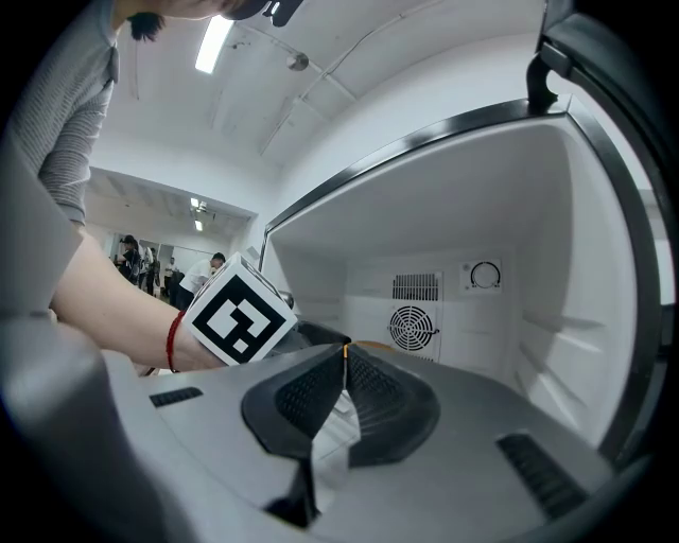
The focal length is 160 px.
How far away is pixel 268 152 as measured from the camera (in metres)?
2.105

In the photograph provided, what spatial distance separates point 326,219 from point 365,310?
23.5 cm

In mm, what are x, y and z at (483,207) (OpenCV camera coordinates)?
(129, -54, 114)

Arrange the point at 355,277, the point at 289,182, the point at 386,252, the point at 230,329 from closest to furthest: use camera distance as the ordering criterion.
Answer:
1. the point at 230,329
2. the point at 386,252
3. the point at 355,277
4. the point at 289,182

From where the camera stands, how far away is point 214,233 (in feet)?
10.746

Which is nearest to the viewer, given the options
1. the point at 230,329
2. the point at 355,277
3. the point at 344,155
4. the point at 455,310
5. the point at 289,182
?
the point at 230,329

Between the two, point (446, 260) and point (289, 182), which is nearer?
point (446, 260)

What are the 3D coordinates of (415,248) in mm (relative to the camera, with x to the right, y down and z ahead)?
(123, -29, 257)

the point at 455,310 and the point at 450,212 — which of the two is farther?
the point at 455,310

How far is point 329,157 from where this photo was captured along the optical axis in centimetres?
138.1

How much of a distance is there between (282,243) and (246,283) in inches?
7.91

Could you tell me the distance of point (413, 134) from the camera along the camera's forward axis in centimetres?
9.5

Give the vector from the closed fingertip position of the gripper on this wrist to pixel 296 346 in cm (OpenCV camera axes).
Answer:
(-3.7, 2.3, 3.3)

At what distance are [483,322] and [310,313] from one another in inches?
12.44

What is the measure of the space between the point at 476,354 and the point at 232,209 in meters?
2.772

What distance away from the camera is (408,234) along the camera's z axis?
0.675ft

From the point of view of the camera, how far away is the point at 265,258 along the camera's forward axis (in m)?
0.273

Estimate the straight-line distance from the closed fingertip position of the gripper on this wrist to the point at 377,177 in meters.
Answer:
0.130

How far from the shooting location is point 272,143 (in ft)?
6.412

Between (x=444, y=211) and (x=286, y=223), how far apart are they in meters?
0.200

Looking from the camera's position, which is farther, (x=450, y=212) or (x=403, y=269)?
(x=403, y=269)

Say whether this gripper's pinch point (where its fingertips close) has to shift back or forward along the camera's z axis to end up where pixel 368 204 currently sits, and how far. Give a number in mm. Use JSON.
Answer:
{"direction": "forward", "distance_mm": 48}

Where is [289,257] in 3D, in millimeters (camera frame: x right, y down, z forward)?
(-105, -17, 305)

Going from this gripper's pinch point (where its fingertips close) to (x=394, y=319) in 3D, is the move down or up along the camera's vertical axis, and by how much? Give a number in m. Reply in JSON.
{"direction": "down", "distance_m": 0.053}

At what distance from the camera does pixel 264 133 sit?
185.2 centimetres

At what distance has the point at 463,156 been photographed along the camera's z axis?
3.09 inches

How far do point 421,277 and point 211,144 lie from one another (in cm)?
300.5
